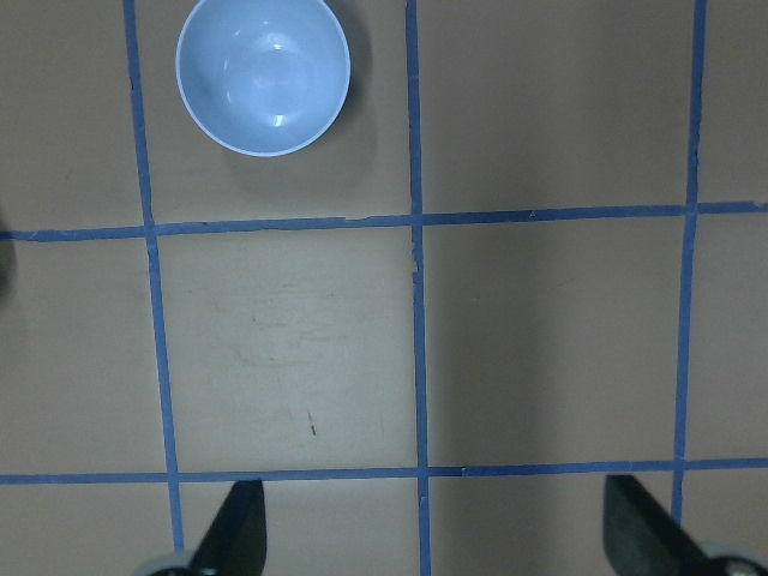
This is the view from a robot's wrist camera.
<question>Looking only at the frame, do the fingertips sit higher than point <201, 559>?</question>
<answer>Yes</answer>
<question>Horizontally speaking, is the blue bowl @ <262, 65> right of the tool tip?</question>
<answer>No</answer>
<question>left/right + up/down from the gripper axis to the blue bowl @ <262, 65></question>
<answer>Left: 121 mm, up: 211 mm</answer>
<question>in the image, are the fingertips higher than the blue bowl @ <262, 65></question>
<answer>No</answer>
